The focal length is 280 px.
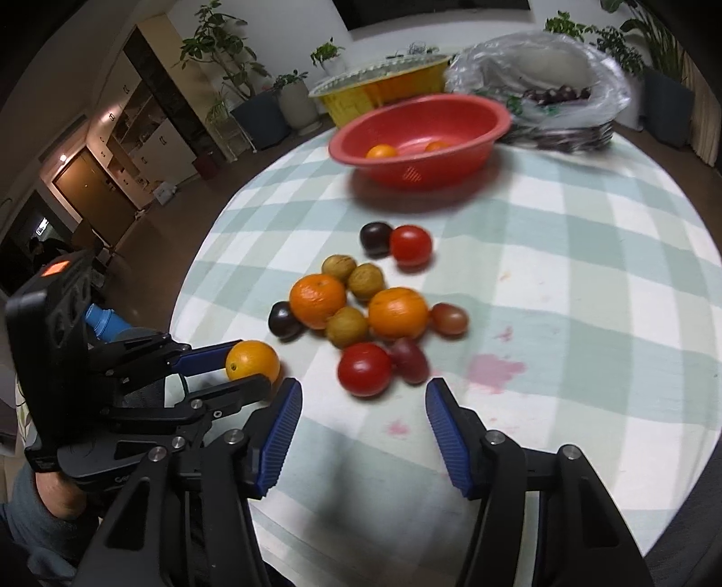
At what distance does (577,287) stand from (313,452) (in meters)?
0.20

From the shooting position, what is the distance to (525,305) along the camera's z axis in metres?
0.16

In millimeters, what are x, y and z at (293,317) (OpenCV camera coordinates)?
(-50, 2, 195)

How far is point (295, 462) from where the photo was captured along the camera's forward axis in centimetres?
15.4

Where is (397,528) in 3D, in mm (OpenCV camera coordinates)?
(19, 114, 114)

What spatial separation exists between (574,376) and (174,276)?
2066 millimetres

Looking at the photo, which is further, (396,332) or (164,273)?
(164,273)

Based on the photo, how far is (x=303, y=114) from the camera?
1808 mm

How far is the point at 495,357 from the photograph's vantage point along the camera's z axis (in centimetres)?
14.8

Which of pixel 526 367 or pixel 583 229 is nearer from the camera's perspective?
pixel 526 367

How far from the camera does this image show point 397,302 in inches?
6.18

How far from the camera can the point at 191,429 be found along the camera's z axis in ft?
0.37

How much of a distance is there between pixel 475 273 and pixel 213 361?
19.6 cm

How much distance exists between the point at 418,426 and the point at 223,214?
0.44 m

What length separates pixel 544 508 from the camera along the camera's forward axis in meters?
0.06

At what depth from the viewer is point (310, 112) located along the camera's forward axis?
1819 mm

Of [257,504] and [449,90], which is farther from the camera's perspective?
[449,90]

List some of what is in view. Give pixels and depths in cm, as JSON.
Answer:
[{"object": "red tomato", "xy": [364, 369], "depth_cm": 14.8}, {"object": "orange", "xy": [252, 362], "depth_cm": 16.2}]
